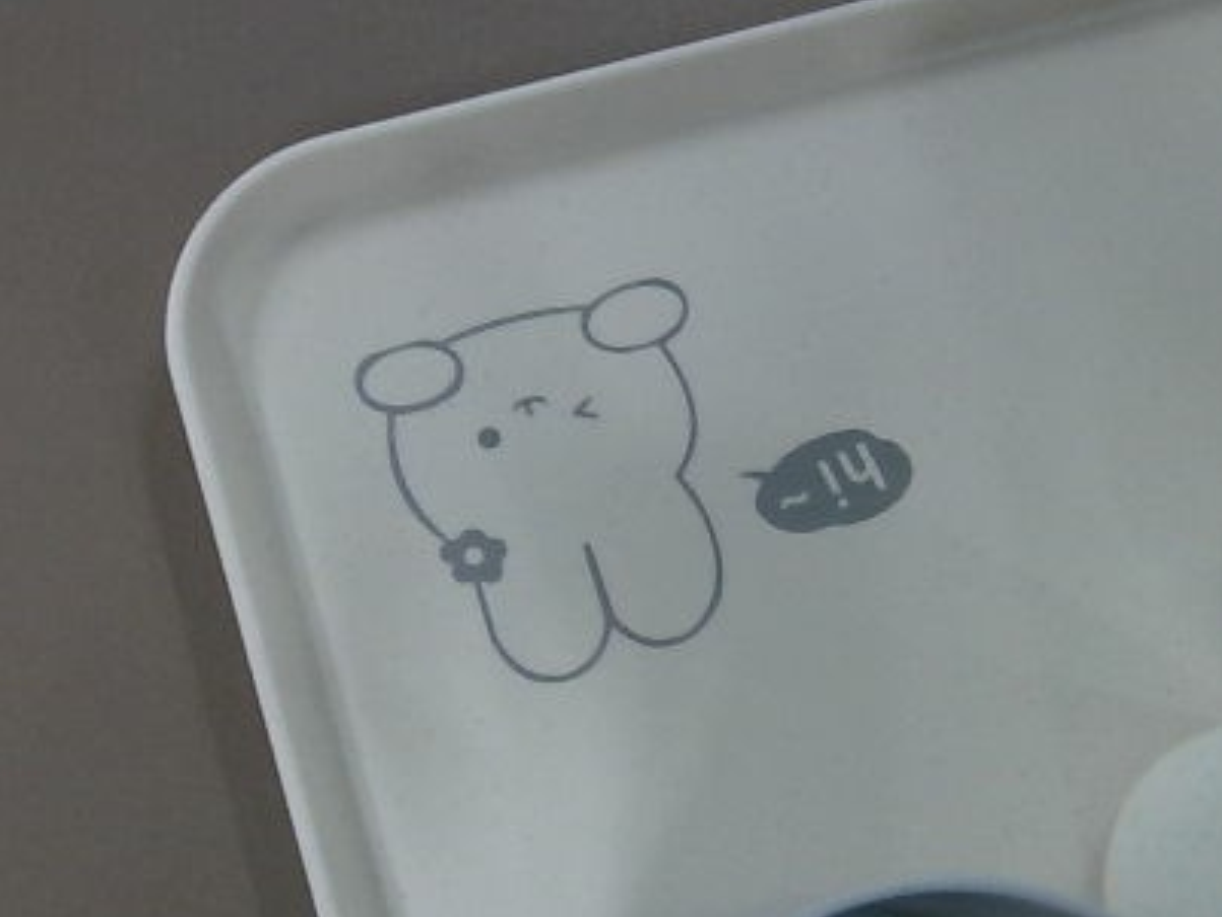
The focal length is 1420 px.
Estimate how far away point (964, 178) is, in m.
0.259
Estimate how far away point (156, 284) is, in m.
0.246
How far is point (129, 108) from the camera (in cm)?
25.3
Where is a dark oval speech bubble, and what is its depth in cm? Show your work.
Position in the image: (845, 476)
Edges: (761, 511), (902, 454)
Span in the image = √((902 − 761)² + (511 − 454)²) = 152 px
Actual span ≈ 2.7 cm
Distance = focal length × actual span / span in the image = 1420 × 2.7 / 152 = 25.2 cm
